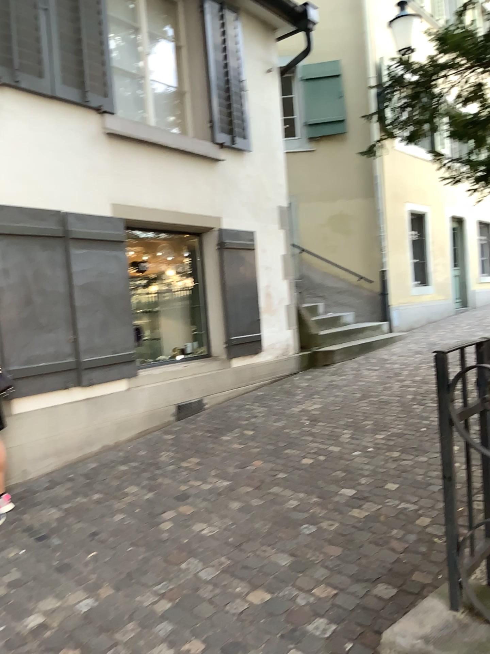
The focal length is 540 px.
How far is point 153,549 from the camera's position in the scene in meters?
2.91

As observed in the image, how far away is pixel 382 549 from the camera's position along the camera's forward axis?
8.87ft

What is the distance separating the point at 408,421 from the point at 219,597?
2652 millimetres

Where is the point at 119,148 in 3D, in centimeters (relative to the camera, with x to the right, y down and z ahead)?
(-114, -160, 493)

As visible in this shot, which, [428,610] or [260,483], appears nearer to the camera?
[428,610]

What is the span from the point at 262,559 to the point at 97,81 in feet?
13.4

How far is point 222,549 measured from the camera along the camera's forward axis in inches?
113

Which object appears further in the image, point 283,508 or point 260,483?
point 260,483

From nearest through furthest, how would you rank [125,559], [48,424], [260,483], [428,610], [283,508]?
[428,610] < [125,559] < [283,508] < [260,483] < [48,424]

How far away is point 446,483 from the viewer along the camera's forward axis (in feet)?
5.38

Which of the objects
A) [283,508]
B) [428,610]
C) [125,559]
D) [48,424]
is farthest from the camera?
[48,424]

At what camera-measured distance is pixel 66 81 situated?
4.50 meters

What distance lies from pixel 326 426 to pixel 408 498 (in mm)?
1478

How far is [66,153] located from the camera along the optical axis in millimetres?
4523

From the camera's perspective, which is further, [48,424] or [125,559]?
[48,424]

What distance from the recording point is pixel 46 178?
437cm

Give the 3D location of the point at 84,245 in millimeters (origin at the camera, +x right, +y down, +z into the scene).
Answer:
(-1362, -671, 4578)

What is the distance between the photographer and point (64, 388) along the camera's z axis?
14.5 ft

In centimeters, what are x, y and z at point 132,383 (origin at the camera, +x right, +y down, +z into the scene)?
(-103, 53, 497)

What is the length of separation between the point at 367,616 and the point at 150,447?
107 inches

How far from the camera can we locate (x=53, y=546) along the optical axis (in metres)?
3.05

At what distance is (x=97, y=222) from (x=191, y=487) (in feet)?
7.89

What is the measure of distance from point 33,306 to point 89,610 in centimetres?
245
